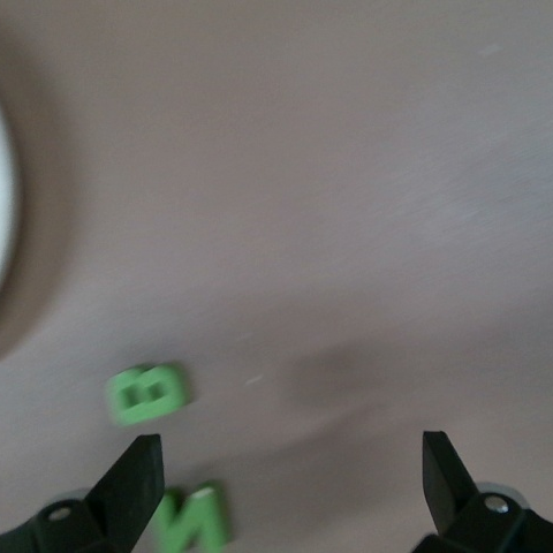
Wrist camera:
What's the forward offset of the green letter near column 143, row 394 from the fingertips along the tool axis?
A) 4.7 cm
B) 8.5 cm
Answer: A) 4.7 cm
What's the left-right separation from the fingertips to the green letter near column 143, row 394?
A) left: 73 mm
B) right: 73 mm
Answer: A) left: 73 mm
